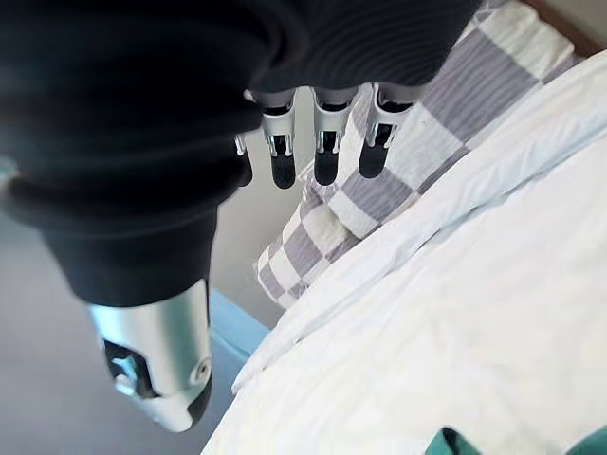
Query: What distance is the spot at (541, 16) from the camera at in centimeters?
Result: 53.9 cm
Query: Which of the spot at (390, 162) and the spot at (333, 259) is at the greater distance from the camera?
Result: the spot at (333, 259)
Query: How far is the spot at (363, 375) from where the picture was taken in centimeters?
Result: 45.6 cm
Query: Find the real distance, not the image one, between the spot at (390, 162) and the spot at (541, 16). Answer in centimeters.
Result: 35.9 cm
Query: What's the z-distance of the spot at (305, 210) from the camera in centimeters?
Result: 95.5 cm
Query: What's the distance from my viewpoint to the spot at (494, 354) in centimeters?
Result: 28.9 cm
